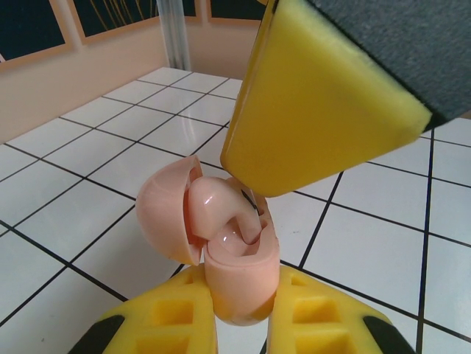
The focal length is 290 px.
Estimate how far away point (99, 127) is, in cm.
49.8
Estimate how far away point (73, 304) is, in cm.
25.0
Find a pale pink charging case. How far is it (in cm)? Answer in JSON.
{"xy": [182, 204], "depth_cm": 6.8}
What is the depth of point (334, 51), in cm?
4.6
